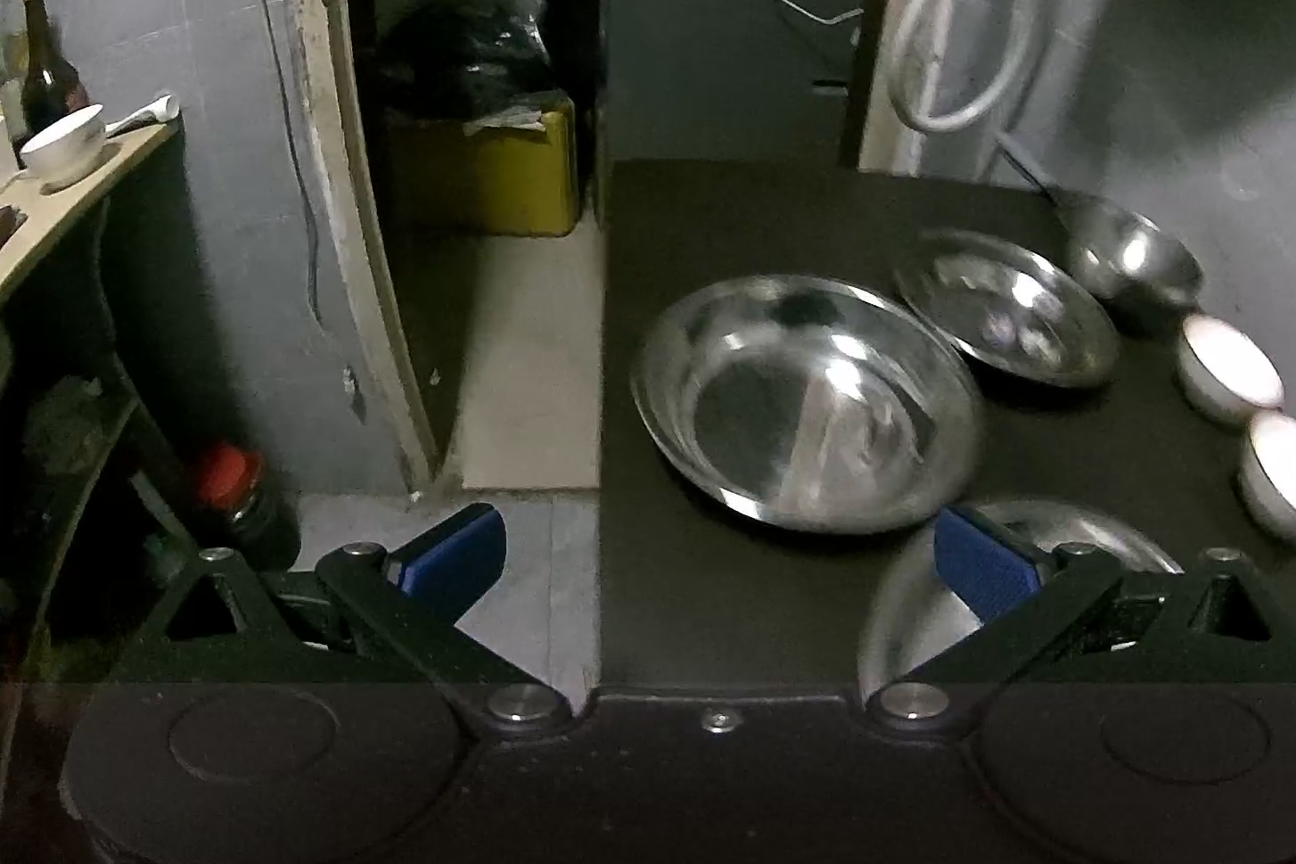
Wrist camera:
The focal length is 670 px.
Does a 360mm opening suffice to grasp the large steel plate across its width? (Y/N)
Y

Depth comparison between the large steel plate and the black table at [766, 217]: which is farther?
the black table

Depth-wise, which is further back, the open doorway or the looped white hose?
the open doorway

